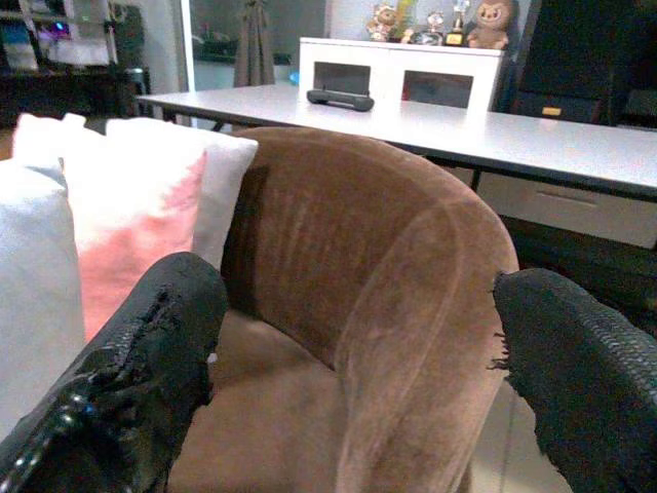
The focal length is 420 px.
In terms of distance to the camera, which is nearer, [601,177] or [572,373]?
[572,373]

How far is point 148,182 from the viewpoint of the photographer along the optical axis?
527 mm

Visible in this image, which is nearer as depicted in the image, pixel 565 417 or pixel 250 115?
pixel 565 417

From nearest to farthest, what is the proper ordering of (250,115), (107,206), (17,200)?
(17,200), (107,206), (250,115)

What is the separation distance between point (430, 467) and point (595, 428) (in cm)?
34.4

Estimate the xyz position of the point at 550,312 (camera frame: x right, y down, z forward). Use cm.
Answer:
(4.3, 1.4, 8.1)

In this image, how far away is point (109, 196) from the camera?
52.1cm

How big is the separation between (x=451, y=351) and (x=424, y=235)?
18.7cm

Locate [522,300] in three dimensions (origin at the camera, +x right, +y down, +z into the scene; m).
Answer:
(0.043, 0.013, 0.092)

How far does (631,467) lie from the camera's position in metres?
0.064

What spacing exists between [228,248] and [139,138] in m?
0.252

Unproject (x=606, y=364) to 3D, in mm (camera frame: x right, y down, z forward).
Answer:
(44, 19, 66)

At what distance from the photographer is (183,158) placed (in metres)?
0.549

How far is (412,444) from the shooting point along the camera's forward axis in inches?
14.73

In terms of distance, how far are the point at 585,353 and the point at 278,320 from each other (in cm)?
72.0

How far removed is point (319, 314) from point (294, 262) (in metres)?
0.103

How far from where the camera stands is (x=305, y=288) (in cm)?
71.3

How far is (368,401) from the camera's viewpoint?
43.1 cm

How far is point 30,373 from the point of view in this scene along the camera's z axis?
0.311 meters

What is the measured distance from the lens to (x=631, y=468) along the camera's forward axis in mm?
64

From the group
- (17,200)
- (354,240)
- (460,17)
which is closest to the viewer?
(17,200)

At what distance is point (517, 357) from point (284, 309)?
2.209 ft

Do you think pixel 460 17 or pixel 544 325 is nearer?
pixel 544 325
